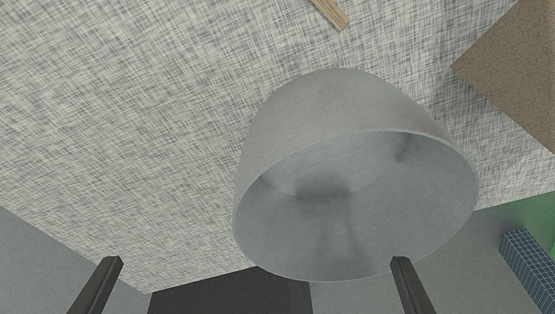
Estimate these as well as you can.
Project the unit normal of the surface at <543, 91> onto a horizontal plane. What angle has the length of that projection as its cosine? roughly 47°
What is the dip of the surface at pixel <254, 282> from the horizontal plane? roughly 90°
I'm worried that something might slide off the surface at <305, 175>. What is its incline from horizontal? roughly 0°
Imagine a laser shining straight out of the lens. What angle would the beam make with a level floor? roughly 49°
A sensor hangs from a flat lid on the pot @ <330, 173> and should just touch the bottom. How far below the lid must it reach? roughly 12 cm
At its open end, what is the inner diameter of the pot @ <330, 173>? roughly 23 cm
